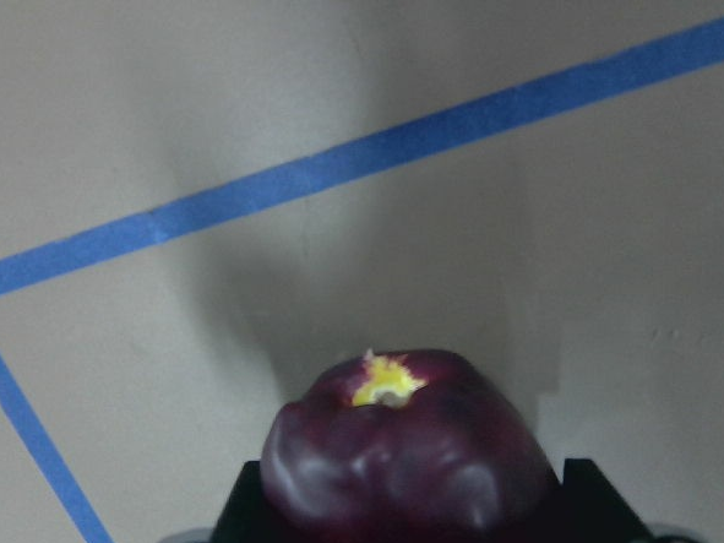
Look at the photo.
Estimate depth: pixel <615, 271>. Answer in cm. About 15 cm
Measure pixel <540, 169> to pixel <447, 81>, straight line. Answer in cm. About 3 cm
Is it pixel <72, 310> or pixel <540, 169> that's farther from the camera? Pixel <72, 310>
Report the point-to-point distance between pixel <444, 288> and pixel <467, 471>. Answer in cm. About 5 cm
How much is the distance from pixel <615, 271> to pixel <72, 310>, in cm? About 16 cm
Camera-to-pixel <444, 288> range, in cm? About 16 cm
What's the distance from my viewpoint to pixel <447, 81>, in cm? About 14 cm
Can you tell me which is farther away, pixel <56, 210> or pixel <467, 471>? Pixel <56, 210>
